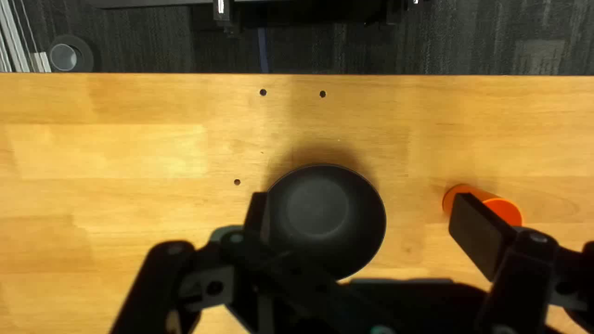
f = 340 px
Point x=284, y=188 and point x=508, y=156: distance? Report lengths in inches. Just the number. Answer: 13.0
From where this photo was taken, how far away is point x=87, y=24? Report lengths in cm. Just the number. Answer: 116.1
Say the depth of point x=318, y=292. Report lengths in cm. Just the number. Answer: 8.3
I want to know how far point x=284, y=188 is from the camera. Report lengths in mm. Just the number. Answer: 483
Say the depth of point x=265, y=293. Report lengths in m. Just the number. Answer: 0.094
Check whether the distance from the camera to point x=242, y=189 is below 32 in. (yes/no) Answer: yes
